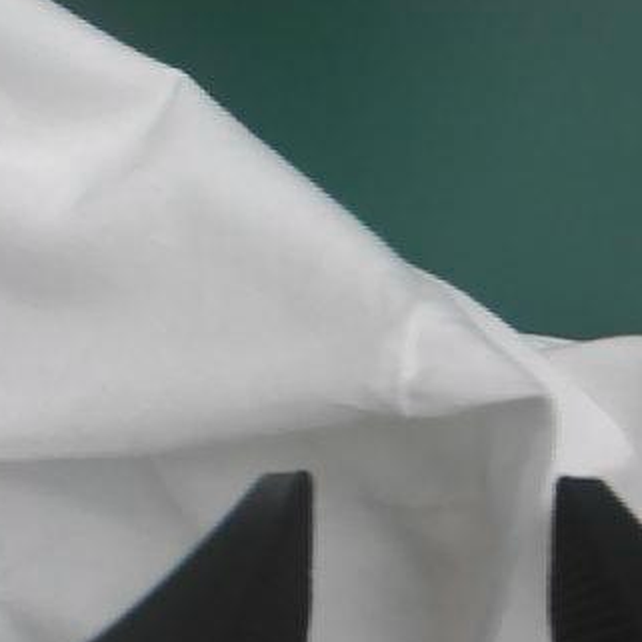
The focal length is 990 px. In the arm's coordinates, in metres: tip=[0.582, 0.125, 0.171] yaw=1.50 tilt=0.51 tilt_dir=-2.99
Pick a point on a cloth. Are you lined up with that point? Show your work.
Cloth: pixel (77, 313)
Where the gripper would land: (461, 511)
Gap right in the image ≈ -0.076 m
Gap up in the image ≈ 0.035 m
Image right, in the arm's axes = (cos(yaw), sin(yaw)) = (cos(1.50), sin(1.50)) = (0.071, 0.997)
Image up, in the arm's axes = (-sin(yaw), cos(yaw)) = (-0.997, 0.071)
Move = gap right × image right + gap up × image up = -0.076 × (0.071, 0.997) + 0.035 × (-0.997, 0.071) = (-0.040, -0.073) m
Goal = tip + move = (0.582, 0.125) + (-0.040, -0.073) = (0.542, 0.052) m
Length of the move = √((-0.040)² + (-0.073)²) = 0.083 m
Lined up (within 0.02 m)? 0.083 ≥ 0.02, so no
